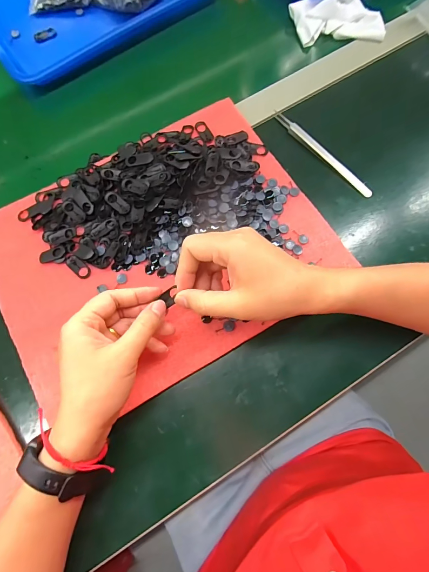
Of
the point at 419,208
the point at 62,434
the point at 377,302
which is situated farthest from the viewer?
the point at 419,208

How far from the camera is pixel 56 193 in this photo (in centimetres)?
35.0

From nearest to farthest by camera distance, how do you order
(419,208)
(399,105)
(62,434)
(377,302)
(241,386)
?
(62,434) < (377,302) < (241,386) < (419,208) < (399,105)

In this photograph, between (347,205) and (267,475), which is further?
(267,475)

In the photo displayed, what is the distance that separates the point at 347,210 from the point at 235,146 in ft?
0.48

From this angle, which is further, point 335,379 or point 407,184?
point 407,184

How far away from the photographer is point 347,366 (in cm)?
30.6

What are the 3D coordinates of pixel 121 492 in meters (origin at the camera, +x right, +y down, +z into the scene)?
(-0.082, 0.183, 0.274)

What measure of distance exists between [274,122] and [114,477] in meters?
0.42

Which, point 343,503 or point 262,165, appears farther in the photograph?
point 262,165

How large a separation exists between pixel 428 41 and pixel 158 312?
1.674 ft

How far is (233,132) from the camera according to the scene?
0.36 metres

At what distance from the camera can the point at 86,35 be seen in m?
0.44

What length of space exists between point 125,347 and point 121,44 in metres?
0.46

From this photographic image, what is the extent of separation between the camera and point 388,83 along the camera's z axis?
1.356ft

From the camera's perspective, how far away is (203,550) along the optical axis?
1.351ft

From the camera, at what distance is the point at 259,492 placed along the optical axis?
40.5cm

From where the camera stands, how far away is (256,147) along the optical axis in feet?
1.19

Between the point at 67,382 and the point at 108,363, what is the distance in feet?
0.11

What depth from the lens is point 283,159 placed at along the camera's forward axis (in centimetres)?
36.3

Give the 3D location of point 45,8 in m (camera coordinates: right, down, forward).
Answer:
(-0.246, -0.403, 0.447)

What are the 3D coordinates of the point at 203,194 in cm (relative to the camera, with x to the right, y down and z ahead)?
(-1.2, -10.0, 33.8)

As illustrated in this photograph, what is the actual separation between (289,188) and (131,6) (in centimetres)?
35.6
